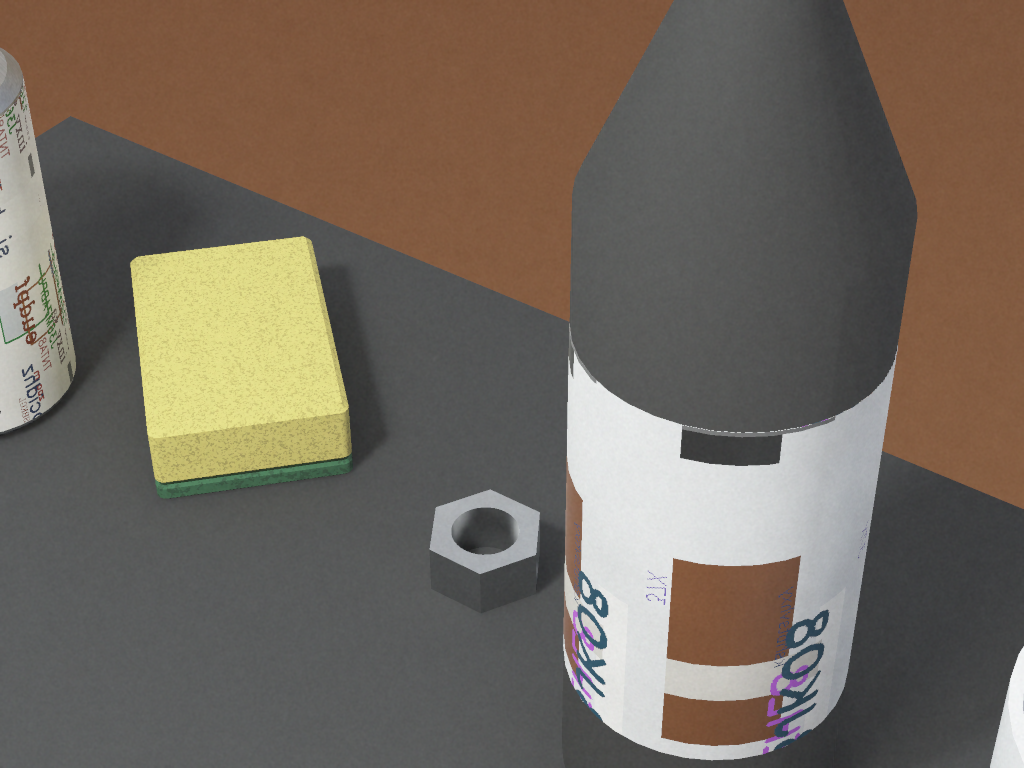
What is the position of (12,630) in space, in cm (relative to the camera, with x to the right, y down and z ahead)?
(-14.9, 7.4, 59.1)

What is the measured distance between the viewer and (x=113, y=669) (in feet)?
1.900

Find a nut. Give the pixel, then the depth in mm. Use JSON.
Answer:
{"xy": [490, 571], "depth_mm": 586}

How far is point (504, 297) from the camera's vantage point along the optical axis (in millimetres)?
717

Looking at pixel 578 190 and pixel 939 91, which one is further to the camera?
pixel 939 91

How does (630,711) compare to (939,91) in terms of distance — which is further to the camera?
(939,91)

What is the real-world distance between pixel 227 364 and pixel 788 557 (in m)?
0.246

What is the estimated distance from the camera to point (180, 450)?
62.3 cm

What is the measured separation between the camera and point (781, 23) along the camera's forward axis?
392mm

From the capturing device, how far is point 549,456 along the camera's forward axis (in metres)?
0.651

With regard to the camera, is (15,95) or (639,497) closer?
(639,497)

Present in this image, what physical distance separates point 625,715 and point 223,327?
0.736 ft

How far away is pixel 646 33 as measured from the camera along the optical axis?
2.597m

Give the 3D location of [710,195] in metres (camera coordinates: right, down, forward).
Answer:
(0.041, -0.039, 0.404)

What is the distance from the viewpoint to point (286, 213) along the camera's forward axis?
0.759m

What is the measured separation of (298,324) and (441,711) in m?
0.155

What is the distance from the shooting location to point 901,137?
240.1cm

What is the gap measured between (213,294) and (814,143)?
0.316m
